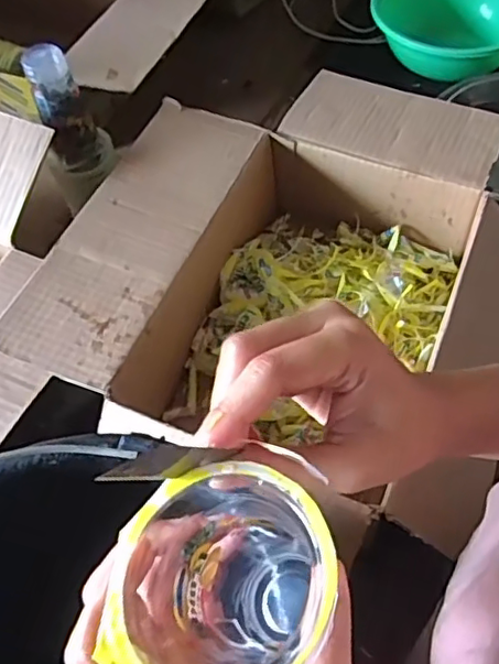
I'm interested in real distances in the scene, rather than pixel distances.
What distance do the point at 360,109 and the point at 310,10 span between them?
396 mm

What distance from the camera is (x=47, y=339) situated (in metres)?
0.558

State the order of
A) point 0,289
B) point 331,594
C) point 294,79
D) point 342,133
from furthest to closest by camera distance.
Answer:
1. point 294,79
2. point 342,133
3. point 0,289
4. point 331,594

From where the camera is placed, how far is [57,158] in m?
0.709

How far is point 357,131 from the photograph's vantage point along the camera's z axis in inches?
26.01

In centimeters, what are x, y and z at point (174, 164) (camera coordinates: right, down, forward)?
(-7.3, -17.1, 65.1)

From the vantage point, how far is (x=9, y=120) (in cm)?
63.7

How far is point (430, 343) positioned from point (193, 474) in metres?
0.455

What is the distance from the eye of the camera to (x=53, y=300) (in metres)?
0.577

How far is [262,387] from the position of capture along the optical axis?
8.65 inches

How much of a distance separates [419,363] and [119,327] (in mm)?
292

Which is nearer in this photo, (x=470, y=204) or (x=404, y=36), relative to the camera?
(x=470, y=204)

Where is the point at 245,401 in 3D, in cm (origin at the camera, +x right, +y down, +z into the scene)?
(-0.1, 2.3, 21.9)

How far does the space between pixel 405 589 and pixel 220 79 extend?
715 millimetres

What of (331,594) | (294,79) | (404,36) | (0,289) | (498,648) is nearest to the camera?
(331,594)

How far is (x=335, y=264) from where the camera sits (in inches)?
26.17

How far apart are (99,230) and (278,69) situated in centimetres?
47.3

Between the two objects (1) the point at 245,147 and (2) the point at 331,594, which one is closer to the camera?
(2) the point at 331,594

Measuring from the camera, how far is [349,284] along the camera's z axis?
2.140ft

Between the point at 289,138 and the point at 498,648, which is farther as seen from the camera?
the point at 289,138

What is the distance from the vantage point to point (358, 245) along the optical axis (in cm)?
70.2

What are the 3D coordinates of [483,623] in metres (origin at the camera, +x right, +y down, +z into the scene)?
(0.117, 0.145, 0.310)

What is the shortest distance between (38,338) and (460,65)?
651 mm
